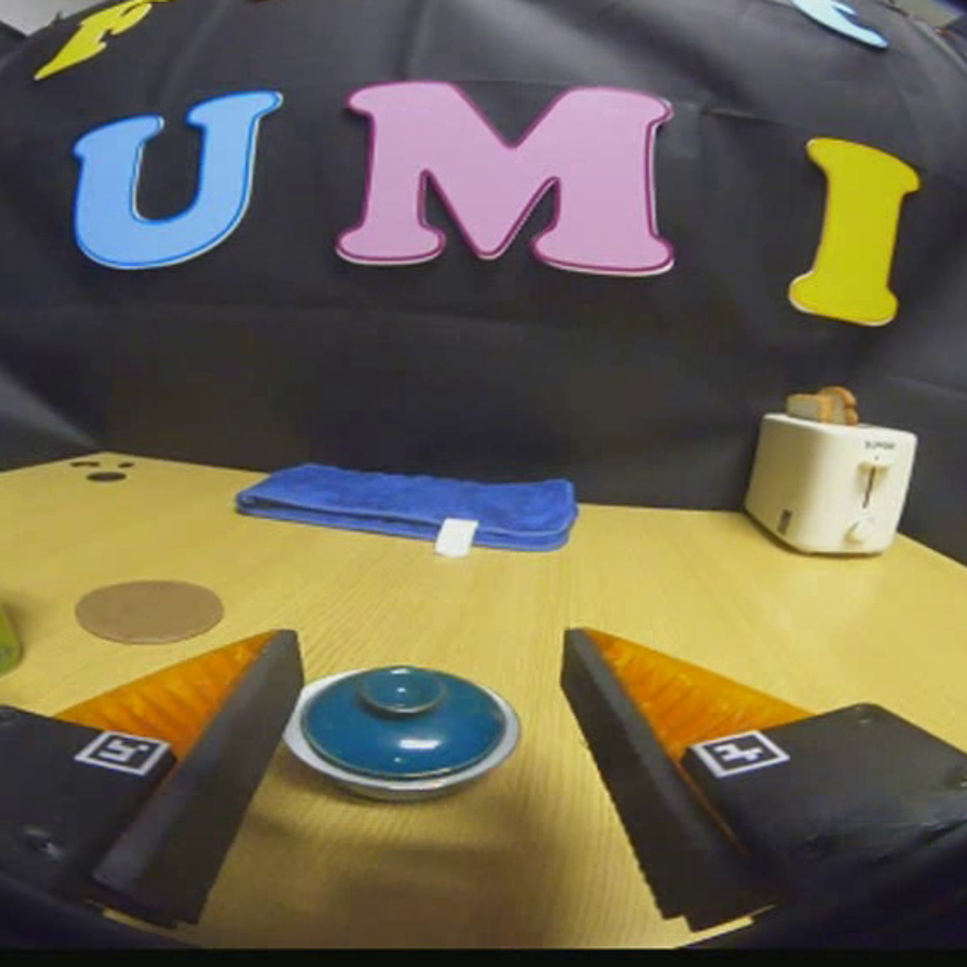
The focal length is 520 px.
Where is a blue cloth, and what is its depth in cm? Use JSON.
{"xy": [306, 495], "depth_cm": 53.0}
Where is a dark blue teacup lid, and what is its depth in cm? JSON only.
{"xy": [399, 722], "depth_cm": 14.6}
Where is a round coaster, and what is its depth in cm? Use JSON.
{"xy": [153, 610], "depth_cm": 27.3}
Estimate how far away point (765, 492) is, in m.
0.509
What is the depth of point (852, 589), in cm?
34.1
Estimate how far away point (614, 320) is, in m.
0.518
